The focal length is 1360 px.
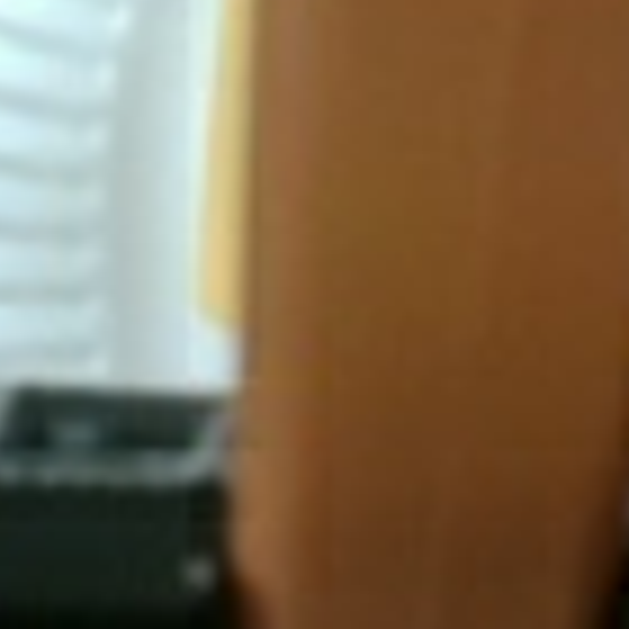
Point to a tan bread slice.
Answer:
(480,292)

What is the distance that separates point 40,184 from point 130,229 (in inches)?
0.50

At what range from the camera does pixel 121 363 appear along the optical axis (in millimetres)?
177

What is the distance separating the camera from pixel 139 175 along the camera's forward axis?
172 millimetres

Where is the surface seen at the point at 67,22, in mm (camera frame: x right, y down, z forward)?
(-30, -36, 168)

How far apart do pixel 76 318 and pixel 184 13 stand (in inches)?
1.63

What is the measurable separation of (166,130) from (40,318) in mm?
30

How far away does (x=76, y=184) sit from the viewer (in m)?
0.17

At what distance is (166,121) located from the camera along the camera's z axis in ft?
0.56

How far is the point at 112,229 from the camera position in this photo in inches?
6.84

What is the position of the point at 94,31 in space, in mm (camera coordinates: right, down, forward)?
(-27, -35, 168)

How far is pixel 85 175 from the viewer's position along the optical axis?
0.17m

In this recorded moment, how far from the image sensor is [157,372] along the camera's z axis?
0.17 meters

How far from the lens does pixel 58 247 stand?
0.17 metres
